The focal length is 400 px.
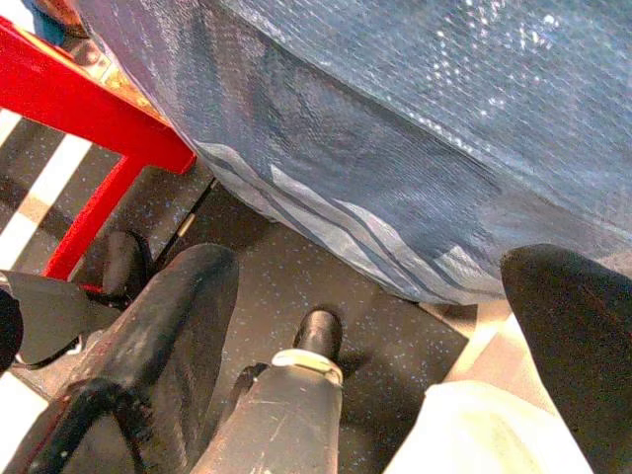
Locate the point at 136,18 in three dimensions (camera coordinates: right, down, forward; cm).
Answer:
(-9.9, -11.8, 21.9)

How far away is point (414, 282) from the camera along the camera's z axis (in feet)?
1.073

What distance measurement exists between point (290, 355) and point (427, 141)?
9.14 inches

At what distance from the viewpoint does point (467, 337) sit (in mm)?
635

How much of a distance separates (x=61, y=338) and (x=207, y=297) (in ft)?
1.393

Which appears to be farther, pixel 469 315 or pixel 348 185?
pixel 469 315

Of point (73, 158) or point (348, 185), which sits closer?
point (348, 185)

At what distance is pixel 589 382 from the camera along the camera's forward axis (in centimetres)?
7.2

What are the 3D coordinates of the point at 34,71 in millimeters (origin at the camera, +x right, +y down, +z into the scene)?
(-255, -145, 361)

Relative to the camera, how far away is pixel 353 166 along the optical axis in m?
0.204

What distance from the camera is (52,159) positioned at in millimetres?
654

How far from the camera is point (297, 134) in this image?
8.08 inches

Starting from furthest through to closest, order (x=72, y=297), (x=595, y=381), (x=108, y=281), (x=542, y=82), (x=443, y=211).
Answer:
(x=108, y=281)
(x=72, y=297)
(x=443, y=211)
(x=542, y=82)
(x=595, y=381)

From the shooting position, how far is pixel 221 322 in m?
0.084

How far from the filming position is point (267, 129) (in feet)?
0.727

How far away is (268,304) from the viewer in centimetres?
64.3

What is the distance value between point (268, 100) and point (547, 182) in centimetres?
12.6

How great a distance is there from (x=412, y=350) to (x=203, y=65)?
54.3 cm

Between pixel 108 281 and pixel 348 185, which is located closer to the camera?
pixel 348 185

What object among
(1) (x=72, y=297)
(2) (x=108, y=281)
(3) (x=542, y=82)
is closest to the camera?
(3) (x=542, y=82)

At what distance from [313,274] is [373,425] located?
0.258m

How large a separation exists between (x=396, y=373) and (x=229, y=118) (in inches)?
20.39

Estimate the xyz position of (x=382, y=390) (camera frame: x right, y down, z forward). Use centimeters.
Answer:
(10.5, 25.1, 63.2)
